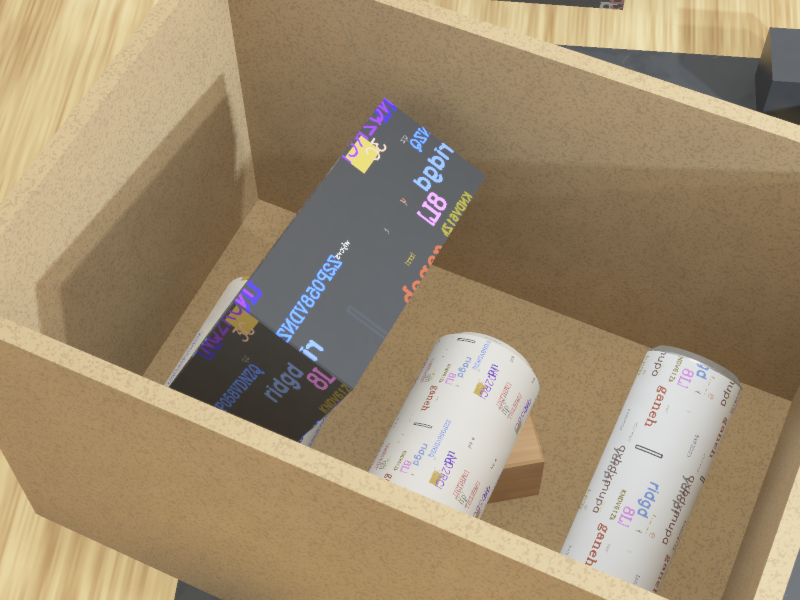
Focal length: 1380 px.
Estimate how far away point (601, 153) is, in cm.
72.1
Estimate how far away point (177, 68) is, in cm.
73.0
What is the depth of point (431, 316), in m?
0.86
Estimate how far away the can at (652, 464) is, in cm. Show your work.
Real span: about 5.2 cm
Edge pixels: (607, 445), (702, 485)
Span in the image = sqrt((702 - 607)^2 + (485 - 445)^2) = 103 px
Distance = focal length * real span / span in the image = 1380 * 5.2 / 103 = 69.7 cm
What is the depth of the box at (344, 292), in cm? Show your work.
Real span: about 6.8 cm
Edge pixels: (276, 242), (391, 327)
Span in the image = sqrt((391 - 276)^2 + (327 - 242)^2) = 143 px
Distance = focal length * real span / span in the image = 1380 * 6.8 / 143 = 65.6 cm
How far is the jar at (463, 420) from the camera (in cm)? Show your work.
Real span: about 6.1 cm
Edge pixels: (408, 394), (514, 444)
Span in the image = sqrt((514 - 408)^2 + (444 - 394)^2) = 117 px
Distance = focal length * real span / span in the image = 1380 * 6.1 / 117 = 71.9 cm
